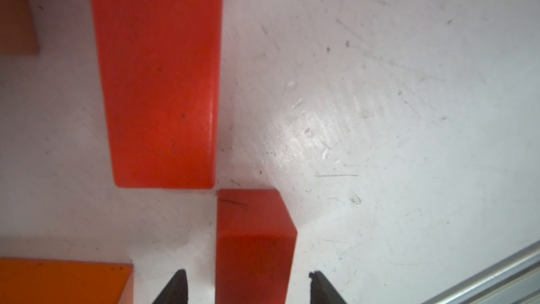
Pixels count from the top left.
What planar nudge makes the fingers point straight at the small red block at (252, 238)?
Go 2 millimeters to the right and 28 millimeters up.
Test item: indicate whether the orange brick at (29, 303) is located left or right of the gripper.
Confirmed: left.
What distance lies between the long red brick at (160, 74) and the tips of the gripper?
approx 83 millimeters
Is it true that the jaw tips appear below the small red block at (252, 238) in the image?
Yes.
